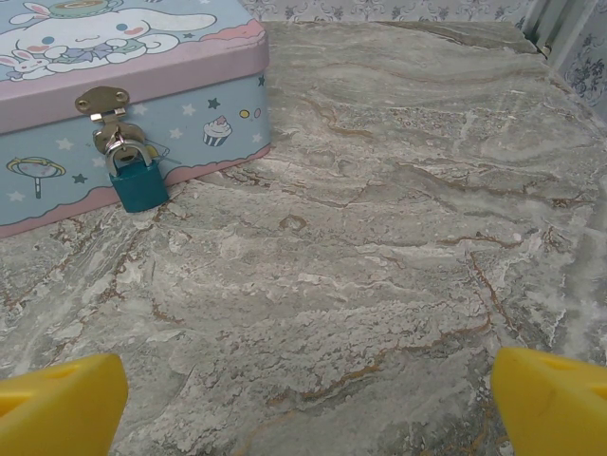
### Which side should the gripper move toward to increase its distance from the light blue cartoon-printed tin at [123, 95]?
Right.

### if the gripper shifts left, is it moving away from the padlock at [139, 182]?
No.

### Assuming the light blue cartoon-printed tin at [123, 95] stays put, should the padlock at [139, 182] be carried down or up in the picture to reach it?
Up.

